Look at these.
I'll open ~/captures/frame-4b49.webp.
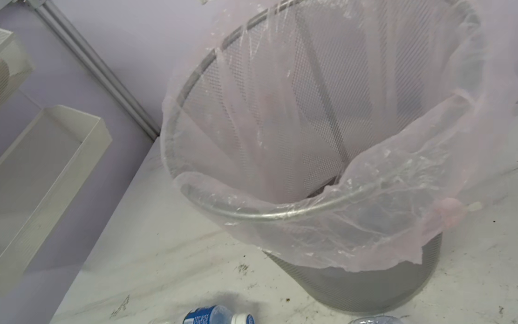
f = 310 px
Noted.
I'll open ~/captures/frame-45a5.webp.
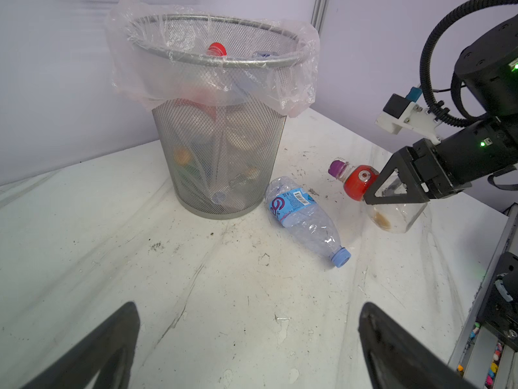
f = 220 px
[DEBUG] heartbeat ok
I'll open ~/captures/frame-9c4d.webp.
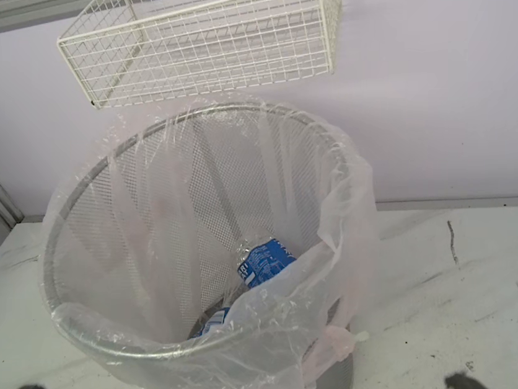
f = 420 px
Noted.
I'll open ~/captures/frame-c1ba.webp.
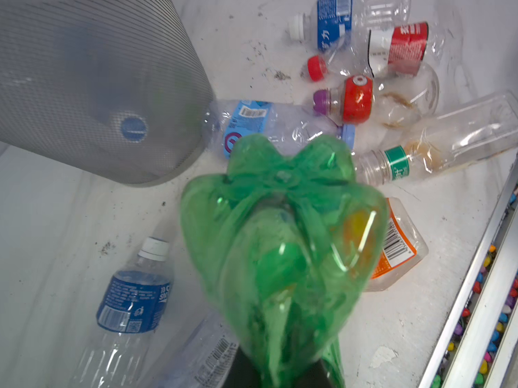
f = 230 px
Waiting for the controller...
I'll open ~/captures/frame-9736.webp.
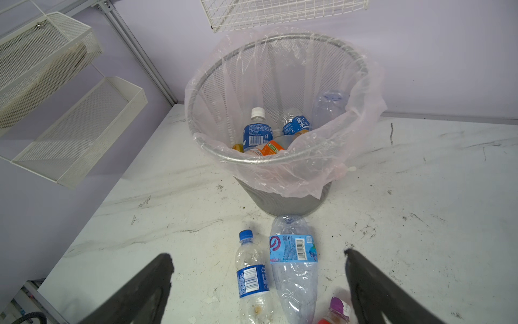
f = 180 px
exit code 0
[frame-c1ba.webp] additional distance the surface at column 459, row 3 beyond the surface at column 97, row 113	0.10 m
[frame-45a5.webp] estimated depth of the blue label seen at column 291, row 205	0.42 m
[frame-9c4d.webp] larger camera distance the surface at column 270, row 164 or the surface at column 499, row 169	The surface at column 499, row 169
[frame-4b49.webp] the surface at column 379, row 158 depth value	0.17 m
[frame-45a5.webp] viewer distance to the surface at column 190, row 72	0.24 m
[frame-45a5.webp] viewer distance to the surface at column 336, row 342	0.32 m
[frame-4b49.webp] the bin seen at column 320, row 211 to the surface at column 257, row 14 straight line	0.26 m
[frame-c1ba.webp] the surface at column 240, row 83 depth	0.38 m
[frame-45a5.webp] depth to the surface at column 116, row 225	0.40 m
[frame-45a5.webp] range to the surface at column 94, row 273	0.34 m
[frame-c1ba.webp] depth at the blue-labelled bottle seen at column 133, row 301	0.26 m
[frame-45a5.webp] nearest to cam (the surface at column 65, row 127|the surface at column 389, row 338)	The surface at column 389, row 338
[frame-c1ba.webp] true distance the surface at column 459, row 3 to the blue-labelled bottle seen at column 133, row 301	0.59 m
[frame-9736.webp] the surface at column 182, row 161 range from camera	0.63 m
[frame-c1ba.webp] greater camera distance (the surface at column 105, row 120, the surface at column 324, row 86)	The surface at column 324, row 86
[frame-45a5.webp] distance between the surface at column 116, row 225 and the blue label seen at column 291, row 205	0.33 m
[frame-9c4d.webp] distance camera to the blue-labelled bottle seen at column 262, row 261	0.49 m
